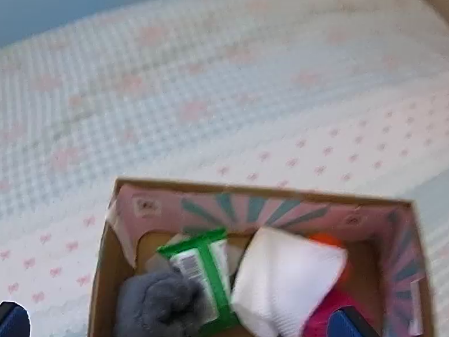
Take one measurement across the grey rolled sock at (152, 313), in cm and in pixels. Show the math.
Real size ≈ 8.3 cm
Edge pixels: (115, 310), (203, 319)
Size in pixels = √((203 - 115)² + (319 - 310)²) = 88 px
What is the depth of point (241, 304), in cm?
34.2
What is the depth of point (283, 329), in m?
0.315
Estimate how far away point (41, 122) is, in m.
0.509
